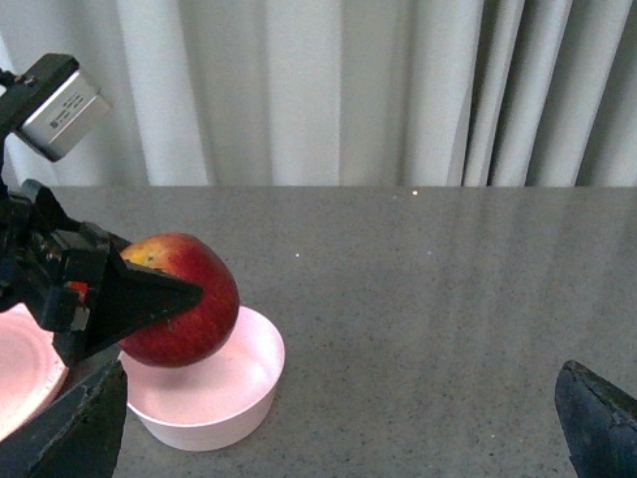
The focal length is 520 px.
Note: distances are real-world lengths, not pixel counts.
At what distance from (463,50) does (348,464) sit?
47.1cm

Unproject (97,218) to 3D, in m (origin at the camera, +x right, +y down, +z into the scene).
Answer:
(-0.281, -0.026, 0.648)

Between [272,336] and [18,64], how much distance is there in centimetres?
49.1

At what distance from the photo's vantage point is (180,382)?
404mm

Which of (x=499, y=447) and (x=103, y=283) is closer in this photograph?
(x=103, y=283)

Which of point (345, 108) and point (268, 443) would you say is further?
point (345, 108)

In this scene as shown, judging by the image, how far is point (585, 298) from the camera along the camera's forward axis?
20.42 inches

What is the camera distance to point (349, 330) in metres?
0.47

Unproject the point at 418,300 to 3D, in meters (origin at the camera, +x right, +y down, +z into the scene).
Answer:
(0.098, 0.060, 0.511)

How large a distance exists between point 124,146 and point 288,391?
1.601 ft

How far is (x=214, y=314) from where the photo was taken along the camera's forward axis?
1.058 feet

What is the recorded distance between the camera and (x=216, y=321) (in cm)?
32.6

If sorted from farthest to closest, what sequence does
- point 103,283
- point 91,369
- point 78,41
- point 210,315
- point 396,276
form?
1. point 78,41
2. point 396,276
3. point 91,369
4. point 210,315
5. point 103,283

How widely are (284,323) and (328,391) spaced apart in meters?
0.09

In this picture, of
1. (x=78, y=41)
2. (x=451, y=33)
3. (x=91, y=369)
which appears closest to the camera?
(x=91, y=369)

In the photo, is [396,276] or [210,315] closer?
[210,315]

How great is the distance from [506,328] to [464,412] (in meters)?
0.12

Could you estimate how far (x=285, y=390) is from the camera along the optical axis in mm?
405

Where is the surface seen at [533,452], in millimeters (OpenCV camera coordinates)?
(151, 150, 362)

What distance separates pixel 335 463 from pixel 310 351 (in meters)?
0.11

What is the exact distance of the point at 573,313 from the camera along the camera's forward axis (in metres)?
0.50

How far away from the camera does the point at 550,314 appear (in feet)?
1.62

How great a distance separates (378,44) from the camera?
2.068 feet
